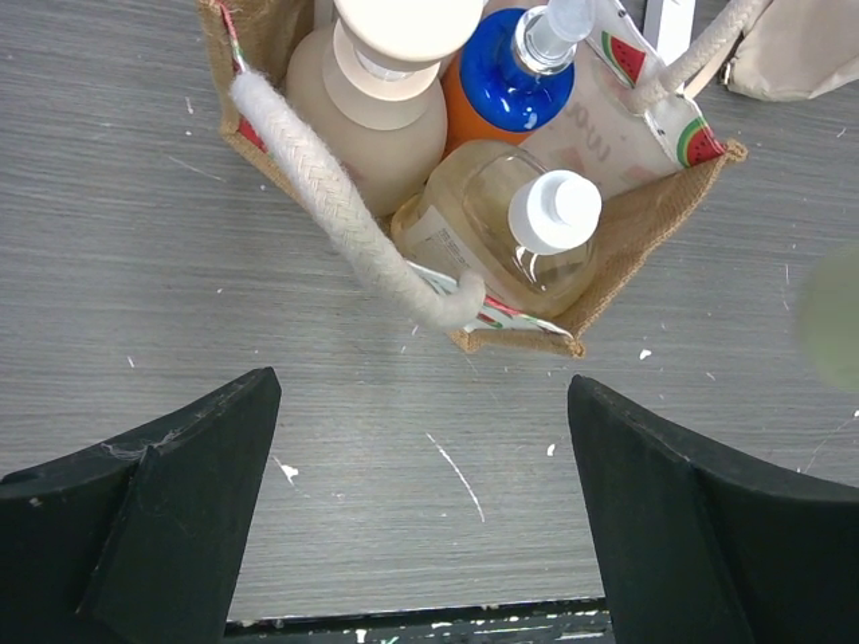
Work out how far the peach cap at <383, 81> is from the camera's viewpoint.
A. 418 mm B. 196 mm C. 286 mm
B
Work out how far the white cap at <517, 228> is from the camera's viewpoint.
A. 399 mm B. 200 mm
B
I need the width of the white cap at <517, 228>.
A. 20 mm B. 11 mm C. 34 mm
C
